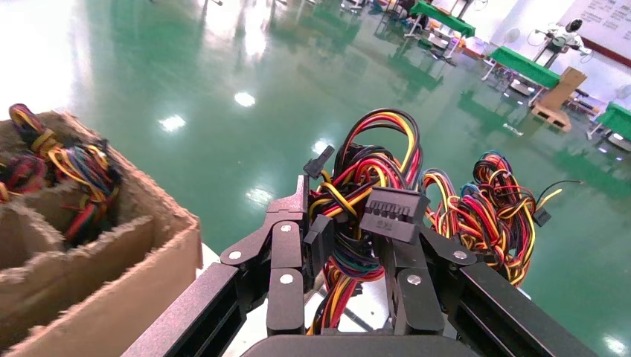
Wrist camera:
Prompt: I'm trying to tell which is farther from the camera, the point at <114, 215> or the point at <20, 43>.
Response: point at <20, 43>

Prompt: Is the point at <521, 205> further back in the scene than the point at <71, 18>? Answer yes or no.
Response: no

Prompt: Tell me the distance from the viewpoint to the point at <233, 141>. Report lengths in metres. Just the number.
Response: 1.89

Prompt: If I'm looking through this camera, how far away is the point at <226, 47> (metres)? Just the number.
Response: 2.76

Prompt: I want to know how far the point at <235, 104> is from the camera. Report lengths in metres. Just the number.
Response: 2.18

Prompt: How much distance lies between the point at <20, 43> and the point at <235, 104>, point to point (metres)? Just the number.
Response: 1.29

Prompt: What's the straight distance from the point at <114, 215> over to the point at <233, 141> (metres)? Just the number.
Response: 1.54

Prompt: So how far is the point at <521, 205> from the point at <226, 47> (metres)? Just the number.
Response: 2.86

